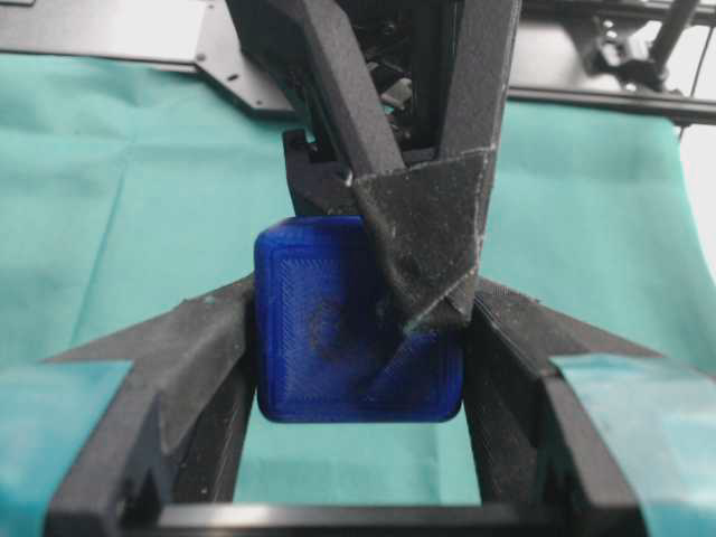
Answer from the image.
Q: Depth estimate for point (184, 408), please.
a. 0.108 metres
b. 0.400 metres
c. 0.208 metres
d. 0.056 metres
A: a
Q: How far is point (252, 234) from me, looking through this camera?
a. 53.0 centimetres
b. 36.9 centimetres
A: a
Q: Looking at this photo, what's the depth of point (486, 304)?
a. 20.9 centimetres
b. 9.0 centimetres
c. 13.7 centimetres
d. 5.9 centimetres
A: c
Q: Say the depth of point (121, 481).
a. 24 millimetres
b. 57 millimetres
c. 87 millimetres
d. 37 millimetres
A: c
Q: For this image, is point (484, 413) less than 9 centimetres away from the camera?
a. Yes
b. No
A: b
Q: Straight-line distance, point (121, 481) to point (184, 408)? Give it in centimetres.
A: 2.1 centimetres
